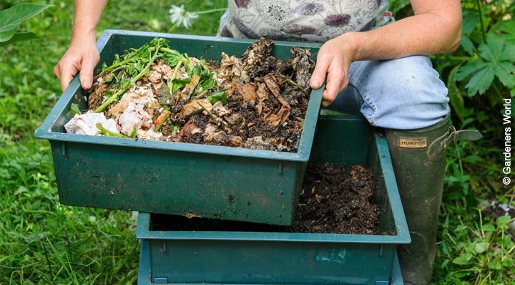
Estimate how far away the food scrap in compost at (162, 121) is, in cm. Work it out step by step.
Edge pixels: (168, 110), (154, 130)
Real size ≈ 6.8 cm
Apparent size = √((168 − 154)² + (130 − 110)²) = 24 px
Focal length ≈ 650 px
Distance from the camera = focal length × real size / apparent size = 650 × 6.8 / 24 = 184.2 cm
